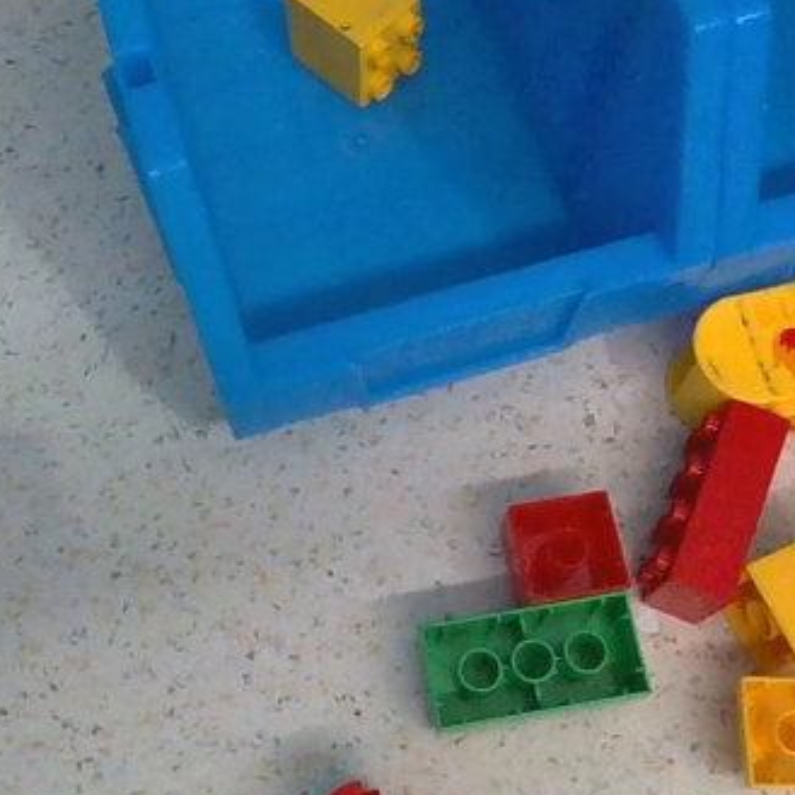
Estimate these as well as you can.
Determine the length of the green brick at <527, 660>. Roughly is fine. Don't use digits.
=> sixty-three millimetres
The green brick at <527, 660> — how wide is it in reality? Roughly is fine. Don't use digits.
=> thirty-two millimetres
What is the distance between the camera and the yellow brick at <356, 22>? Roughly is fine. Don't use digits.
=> three hundred thirty-four millimetres
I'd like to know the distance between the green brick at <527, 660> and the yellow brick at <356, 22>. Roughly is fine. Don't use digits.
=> two hundred thirty-two millimetres
